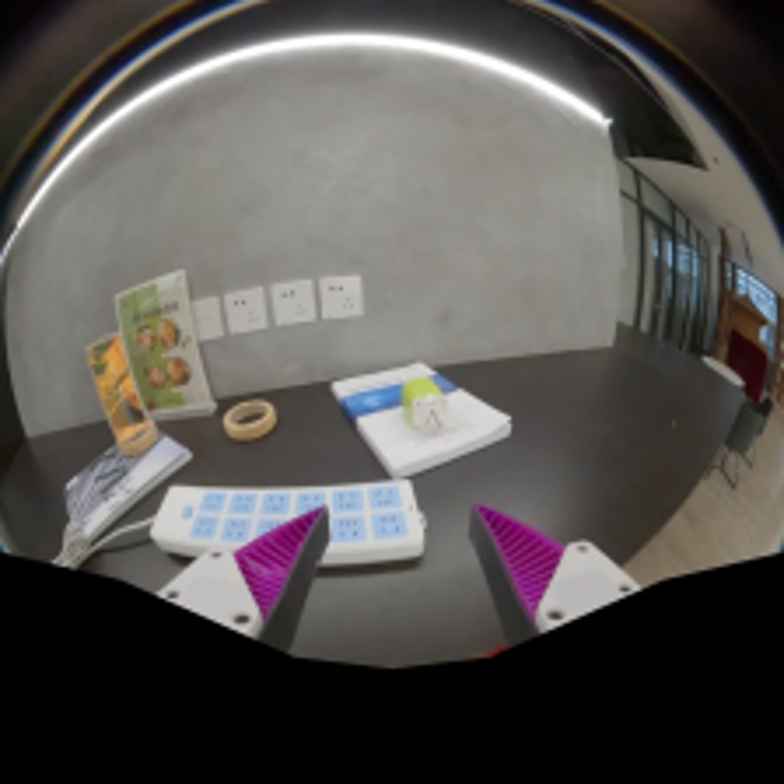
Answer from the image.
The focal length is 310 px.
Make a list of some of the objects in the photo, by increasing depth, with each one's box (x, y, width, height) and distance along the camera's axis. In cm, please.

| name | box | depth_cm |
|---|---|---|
| white power strip | [150, 480, 274, 87] | 30.0 |
| beige tape roll | [119, 420, 42, 35] | 42.9 |
| green and white charger | [402, 378, 46, 56] | 44.4 |
| white book | [116, 270, 101, 150] | 47.2 |
| beige tape roll | [224, 399, 52, 42] | 47.4 |
| white wall socket | [192, 298, 32, 45] | 55.1 |
| white book | [332, 364, 179, 116] | 55.6 |
| white wall socket | [224, 287, 46, 49] | 57.0 |
| white wall socket | [273, 280, 45, 46] | 59.1 |
| white wall socket | [318, 276, 46, 42] | 61.3 |

